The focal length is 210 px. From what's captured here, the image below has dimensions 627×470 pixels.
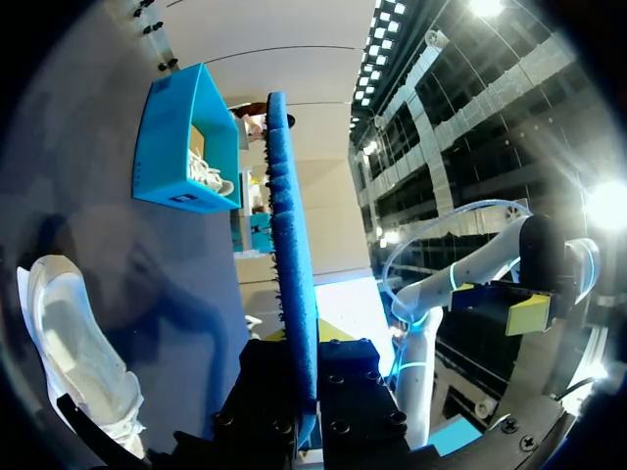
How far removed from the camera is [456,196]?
387.9 centimetres

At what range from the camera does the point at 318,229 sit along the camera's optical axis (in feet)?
8.100

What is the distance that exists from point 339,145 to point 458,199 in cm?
329.0

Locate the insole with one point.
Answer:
(293, 294)

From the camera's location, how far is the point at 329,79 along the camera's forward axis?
67.00 inches

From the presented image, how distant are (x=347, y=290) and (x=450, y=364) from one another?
5.218 m

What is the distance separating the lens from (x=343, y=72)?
161.3 cm

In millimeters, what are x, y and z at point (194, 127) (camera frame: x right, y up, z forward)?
(-390, 374, 536)

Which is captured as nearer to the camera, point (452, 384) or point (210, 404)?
point (210, 404)

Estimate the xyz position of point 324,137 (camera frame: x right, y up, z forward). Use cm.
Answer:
(17.0, 132.8, 245.3)

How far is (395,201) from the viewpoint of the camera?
19.409 feet

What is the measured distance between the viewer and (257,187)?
1.940m

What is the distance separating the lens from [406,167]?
16.835 ft

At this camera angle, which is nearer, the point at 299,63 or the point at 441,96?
the point at 299,63

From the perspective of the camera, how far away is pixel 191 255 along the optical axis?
0.529 meters

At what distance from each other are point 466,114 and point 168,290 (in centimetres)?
516.6

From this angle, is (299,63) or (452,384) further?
(452,384)

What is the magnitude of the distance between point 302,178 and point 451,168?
3.804 m
